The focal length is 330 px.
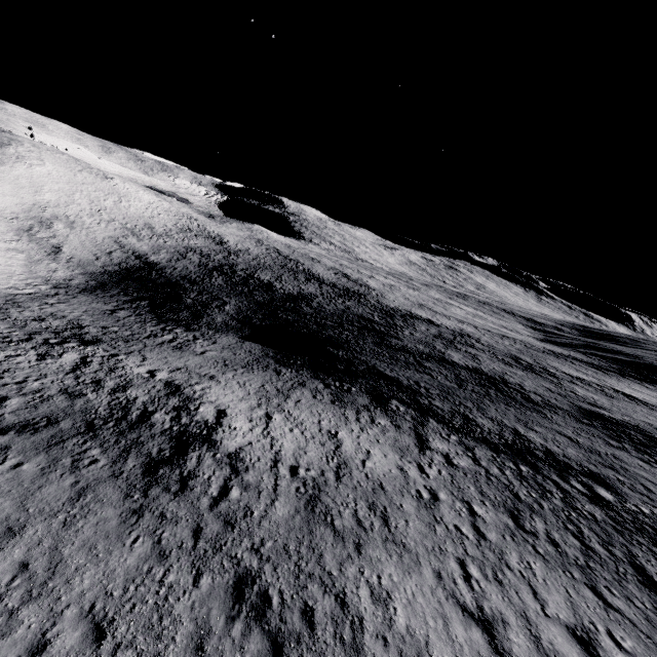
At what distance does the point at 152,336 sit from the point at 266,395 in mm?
18455

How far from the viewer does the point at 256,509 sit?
468 inches

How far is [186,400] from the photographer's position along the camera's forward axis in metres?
19.9

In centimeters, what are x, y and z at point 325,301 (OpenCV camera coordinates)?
(-52, -554, 6694)

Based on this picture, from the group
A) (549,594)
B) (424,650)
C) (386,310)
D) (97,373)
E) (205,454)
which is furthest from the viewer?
(386,310)

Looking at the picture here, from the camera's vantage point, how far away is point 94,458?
12750mm

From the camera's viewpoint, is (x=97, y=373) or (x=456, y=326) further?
(x=456, y=326)

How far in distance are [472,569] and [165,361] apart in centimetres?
2477

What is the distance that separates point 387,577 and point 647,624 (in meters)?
8.96

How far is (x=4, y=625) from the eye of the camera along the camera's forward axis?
6.91 m

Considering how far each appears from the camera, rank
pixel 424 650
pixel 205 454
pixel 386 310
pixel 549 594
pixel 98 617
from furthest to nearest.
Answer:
pixel 386 310 > pixel 205 454 > pixel 549 594 > pixel 424 650 > pixel 98 617

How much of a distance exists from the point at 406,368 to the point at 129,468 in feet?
94.8

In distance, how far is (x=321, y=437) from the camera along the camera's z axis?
60.9ft

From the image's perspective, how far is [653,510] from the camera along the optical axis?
58.4ft

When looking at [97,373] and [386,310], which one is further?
[386,310]

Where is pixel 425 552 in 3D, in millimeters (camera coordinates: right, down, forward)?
(3456, 7991, 11703)

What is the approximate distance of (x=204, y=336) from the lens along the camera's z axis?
38.7 metres

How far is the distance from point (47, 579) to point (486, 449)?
21676mm

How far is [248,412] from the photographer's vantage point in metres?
20.1

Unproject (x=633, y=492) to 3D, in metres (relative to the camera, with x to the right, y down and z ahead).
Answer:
(18.03, 9.67, 19.39)

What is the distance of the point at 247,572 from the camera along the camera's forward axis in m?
9.41

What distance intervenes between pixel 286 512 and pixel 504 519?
984cm
